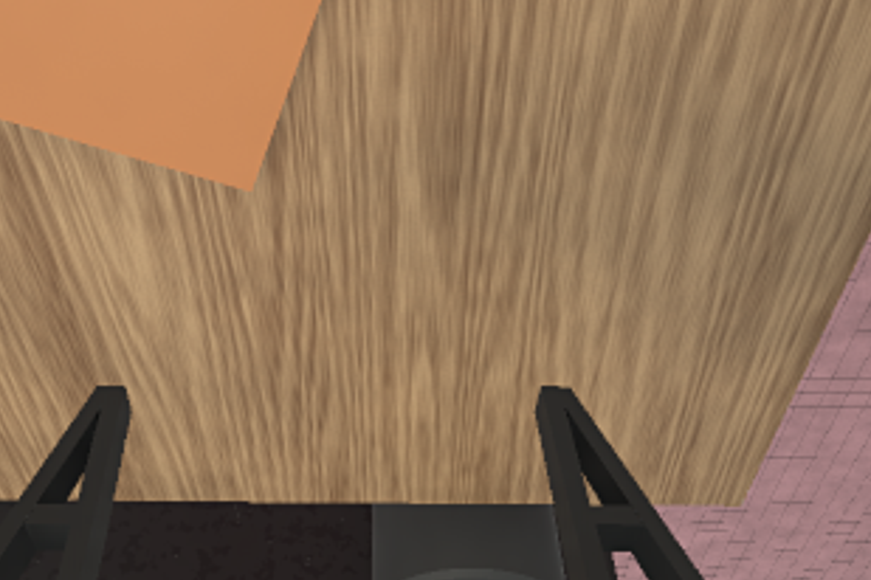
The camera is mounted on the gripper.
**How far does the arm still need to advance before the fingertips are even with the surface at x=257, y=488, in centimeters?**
11 centimeters

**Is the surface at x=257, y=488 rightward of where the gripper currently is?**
No

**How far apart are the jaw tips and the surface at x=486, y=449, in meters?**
0.21 meters

